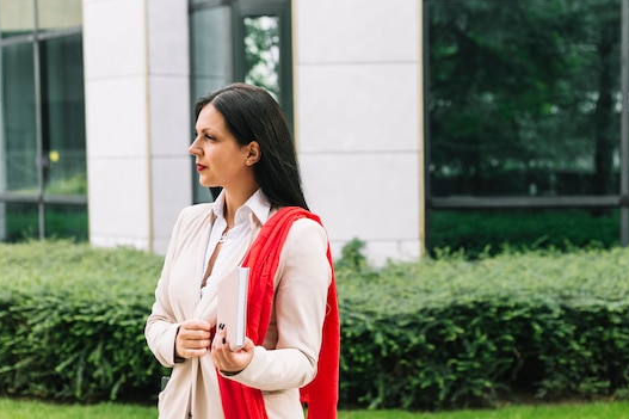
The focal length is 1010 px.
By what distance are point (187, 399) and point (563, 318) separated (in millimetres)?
4439

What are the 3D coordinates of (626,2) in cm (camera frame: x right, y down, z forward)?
(317, -210, 1034)

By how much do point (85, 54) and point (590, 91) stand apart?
231 inches

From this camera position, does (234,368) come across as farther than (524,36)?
No

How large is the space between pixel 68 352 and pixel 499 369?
306 cm

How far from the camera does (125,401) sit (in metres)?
7.45

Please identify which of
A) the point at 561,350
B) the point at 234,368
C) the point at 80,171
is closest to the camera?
the point at 234,368

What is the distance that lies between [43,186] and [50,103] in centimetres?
116

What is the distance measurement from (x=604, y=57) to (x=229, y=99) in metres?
8.17

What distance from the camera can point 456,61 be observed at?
1052cm

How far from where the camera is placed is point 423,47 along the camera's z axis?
34.3 feet

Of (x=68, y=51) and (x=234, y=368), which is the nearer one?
(x=234, y=368)

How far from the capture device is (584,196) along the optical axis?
1049cm

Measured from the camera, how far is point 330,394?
10.8ft

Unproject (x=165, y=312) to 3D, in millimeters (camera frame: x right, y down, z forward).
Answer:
(-473, 326, 3207)

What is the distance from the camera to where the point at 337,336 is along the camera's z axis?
3258 millimetres

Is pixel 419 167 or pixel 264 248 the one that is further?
pixel 419 167

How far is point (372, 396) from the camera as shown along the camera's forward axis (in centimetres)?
709

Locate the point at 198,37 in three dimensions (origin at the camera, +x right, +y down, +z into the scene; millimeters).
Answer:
(-1331, -1976, 11661)

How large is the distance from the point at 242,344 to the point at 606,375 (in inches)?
200

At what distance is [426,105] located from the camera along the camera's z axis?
10.6 meters

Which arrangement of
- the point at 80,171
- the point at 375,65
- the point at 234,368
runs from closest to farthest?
the point at 234,368 < the point at 375,65 < the point at 80,171

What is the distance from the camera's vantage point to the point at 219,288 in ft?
8.65
